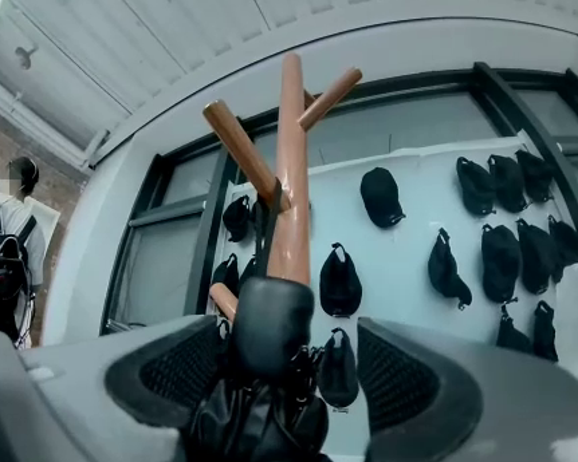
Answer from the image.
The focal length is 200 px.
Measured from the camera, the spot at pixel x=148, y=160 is 61.1 inches away.
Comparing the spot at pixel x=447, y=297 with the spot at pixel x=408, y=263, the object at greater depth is the spot at pixel x=408, y=263.
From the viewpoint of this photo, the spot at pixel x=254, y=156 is 5.2 inches away.
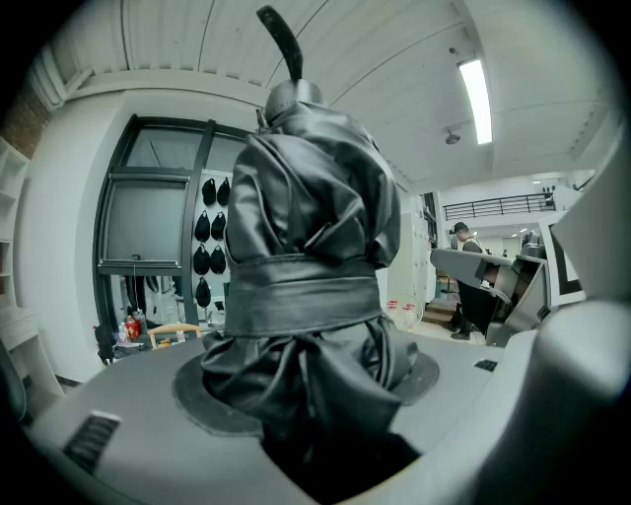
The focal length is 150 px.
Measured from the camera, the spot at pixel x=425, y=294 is 92.9 inches away.
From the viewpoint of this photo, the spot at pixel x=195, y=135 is 42.0 inches away.
